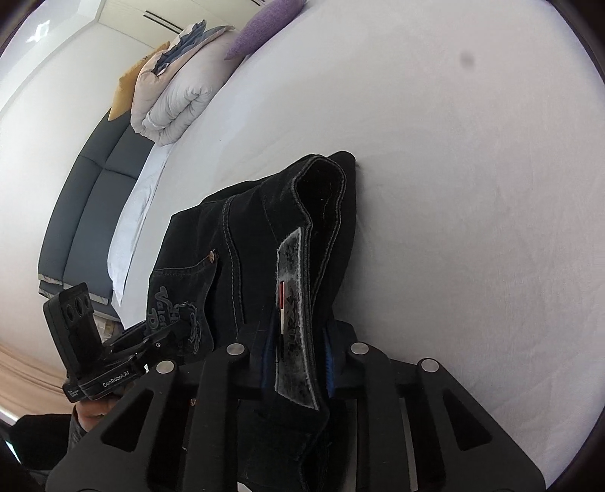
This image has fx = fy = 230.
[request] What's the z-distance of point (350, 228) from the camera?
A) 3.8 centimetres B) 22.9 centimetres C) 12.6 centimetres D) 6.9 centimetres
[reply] C
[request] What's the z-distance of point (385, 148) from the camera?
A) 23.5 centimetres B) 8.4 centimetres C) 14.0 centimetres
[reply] C
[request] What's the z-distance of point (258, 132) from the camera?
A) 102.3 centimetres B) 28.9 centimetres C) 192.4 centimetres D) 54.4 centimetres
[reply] B
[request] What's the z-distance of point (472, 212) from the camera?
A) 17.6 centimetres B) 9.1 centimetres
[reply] B
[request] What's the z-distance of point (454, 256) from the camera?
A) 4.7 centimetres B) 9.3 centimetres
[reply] B
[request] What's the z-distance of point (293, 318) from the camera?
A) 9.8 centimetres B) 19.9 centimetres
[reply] A
